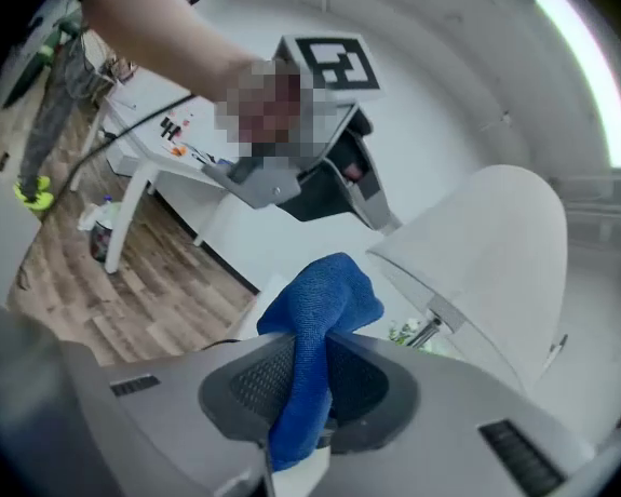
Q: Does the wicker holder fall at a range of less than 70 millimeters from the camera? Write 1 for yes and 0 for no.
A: I don't see the wicker holder anywhere in the frame.
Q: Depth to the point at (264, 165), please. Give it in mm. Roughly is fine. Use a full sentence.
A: The depth of the point at (264, 165) is 112 millimeters.
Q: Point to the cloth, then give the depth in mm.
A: (319, 307), 95 millimeters
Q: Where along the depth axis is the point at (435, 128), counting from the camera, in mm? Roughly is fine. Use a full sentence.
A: In camera coordinates, the point at (435, 128) has a depth of 1198 millimeters.
